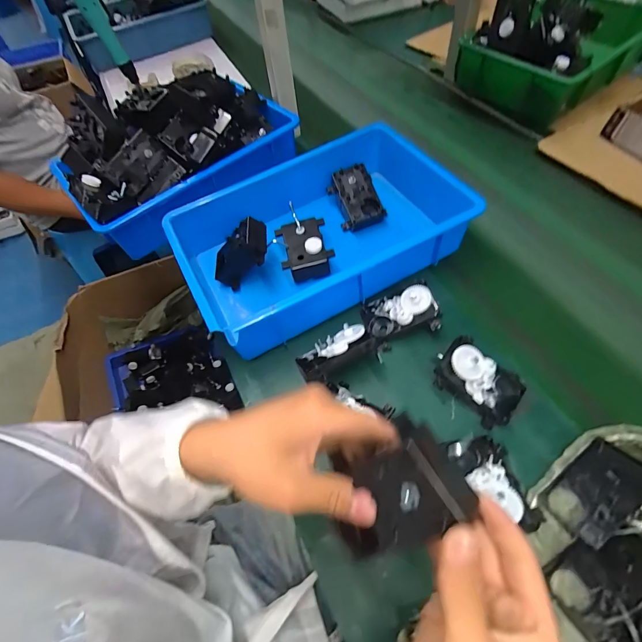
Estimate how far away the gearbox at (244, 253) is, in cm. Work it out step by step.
Opposite edges: (263, 222), (221, 284)
Real size ≈ 11.7 cm
Apparent size = √((263 − 221)² + (284 − 222)²) = 75 px
Focal length ≈ 350 px
Distance = focal length × real size / apparent size = 350 × 11.7 / 75 = 54.6 cm
